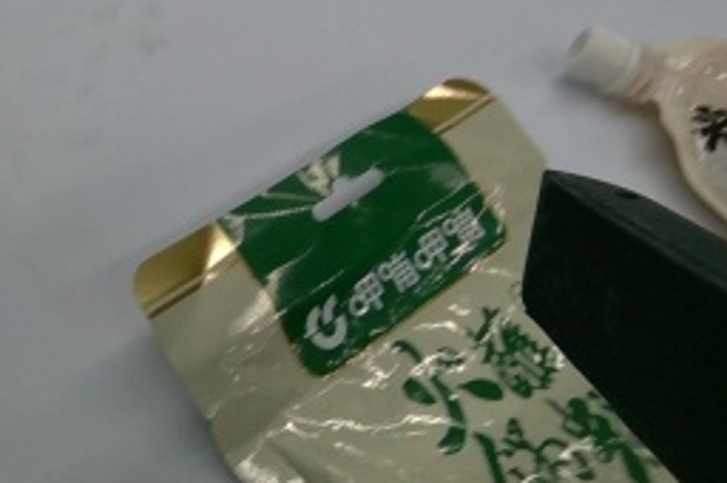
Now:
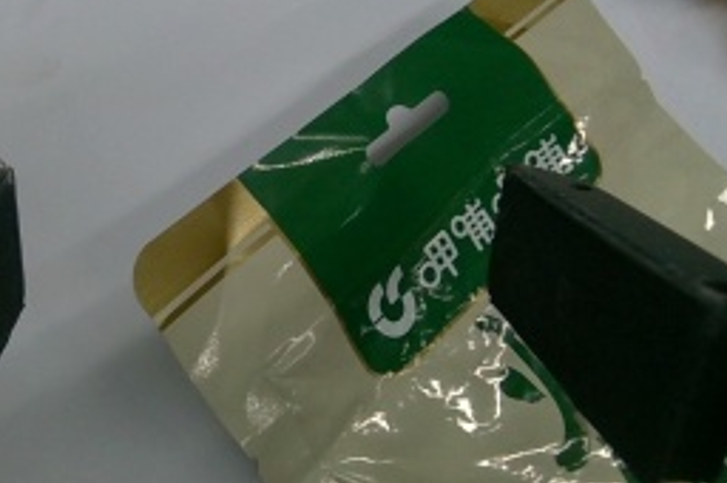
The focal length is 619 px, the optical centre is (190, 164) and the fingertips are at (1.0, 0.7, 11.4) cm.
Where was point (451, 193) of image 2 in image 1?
[382, 245]
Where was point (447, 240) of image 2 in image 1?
[374, 280]
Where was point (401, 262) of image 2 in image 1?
[336, 293]
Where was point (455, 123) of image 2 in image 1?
[386, 193]
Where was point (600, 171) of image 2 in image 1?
[504, 239]
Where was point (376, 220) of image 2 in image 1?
[319, 260]
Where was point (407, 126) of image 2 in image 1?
[348, 192]
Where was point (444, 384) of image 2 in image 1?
[362, 387]
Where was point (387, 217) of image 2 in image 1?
[328, 258]
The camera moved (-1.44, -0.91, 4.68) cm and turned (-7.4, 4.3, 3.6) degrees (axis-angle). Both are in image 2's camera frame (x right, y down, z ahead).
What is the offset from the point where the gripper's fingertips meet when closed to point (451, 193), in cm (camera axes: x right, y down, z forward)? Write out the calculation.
In image 1: (382, 245)
Lens distortion: small
Corrected for the turn = (382, 245) rotated by (7.4, -4.3, -3.6) degrees = (333, 153)
Shift in x = 333 − 451 = -118 px
Pixels from centre = 333 − 190 = 143 px
Depth = (focal length × move right − pixels from centre × move ahead) / shift = (619 × (-1.44) − 143 × 4.68) / (-118) = (-891.36 − 669.24) / (-118) = -1560.6 / (-118) = 13.2 cm
Right of the camera = (x − centre x) × depth / focal length = (451 − 190) × 13.2 / 619 = 5.6 cm
Down from the camera = (y − centre y) × depth / focal length = (193 − 164) × 13.2 / 619 = 0.6 cm
Offset = (right, down, depth) − fingertips = (5.6, 0.6, 13.2) − (1.0, 0.7, 11.4) = (4.6, -0.1, 1.8) cm
Between the fingers? no
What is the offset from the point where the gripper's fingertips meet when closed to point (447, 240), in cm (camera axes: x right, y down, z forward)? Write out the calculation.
In image 1: (374, 280)
Lens distortion: small
Corrected for the turn = (374, 280) rotated by (7.4, -4.3, -3.6) degrees = (326, 187)
Shift in x = 326 − 447 = -121 px
Pixels from centre = 326 − 190 = 136 px
Depth = (focal length × move right − pixels from centre × move ahead) / shift = (619 × (-1.44) − 136 × 4.68) / (-121) = (-891.36 − 636.48) / (-121) = -1527.84 / (-121) = 12.6 cm
Right of the camera = (x − centre x) × depth / focal length = (447 − 190) × 12.6 / 619 = 5.2 cm
Down from the camera = (y − centre y) × depth / focal length = (240 − 164) × 12.6 / 619 = 1.5 cm
Offset = (right, down, depth) − fingertips = (5.2, 1.5, 12.6) − (1.0, 0.7, 11.4) = (4.2, 0.8, 1.2) cm
Between the fingers? maybe
